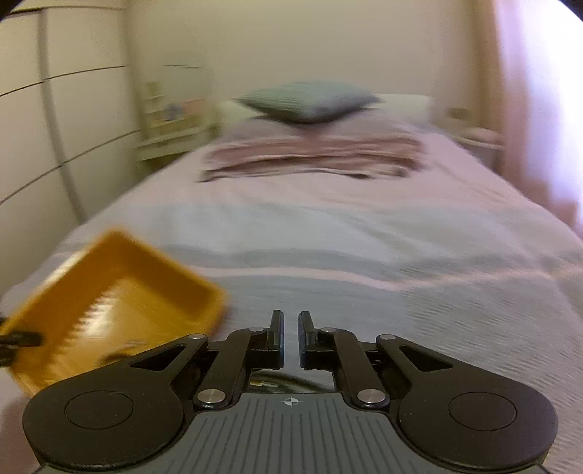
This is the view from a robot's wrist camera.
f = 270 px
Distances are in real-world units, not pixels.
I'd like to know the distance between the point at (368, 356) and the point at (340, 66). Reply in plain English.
I get 203.1 centimeters.
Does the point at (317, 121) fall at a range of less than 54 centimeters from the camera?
No
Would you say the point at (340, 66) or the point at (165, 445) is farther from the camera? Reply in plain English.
The point at (340, 66) is the farther one.
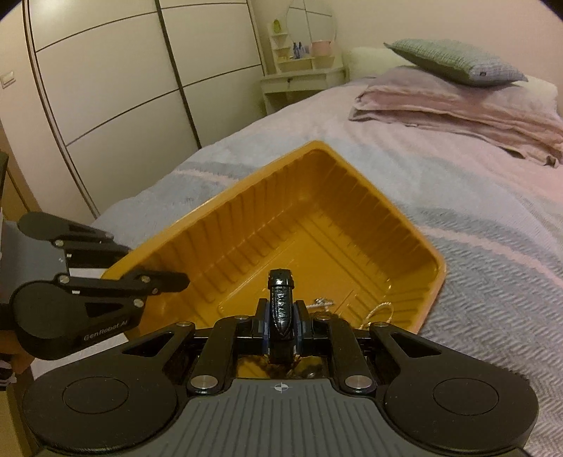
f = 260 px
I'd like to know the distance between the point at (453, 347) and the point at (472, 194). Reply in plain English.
I get 28.7 centimeters.
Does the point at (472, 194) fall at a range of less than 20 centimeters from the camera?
No
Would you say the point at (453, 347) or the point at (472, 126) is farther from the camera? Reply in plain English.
The point at (472, 126) is the farther one.
